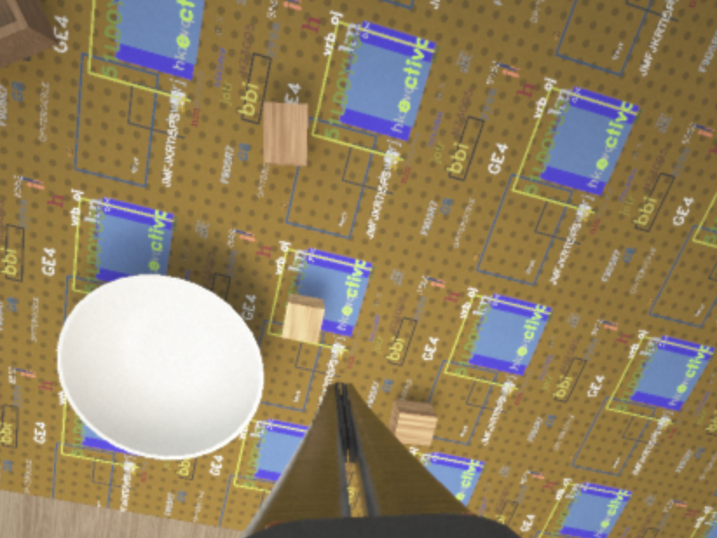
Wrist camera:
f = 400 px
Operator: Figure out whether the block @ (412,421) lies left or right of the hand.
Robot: The answer is right.
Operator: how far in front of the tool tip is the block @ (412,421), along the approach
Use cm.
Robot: Roughly 16.4cm.
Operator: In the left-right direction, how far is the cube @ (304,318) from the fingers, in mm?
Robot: Roughly 15mm to the left for the cube @ (304,318).
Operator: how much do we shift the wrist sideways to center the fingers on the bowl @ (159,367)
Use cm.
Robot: Probably 14.6cm to the left.
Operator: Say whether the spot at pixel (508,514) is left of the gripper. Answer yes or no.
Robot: No
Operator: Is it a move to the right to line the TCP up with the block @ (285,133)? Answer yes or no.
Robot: No
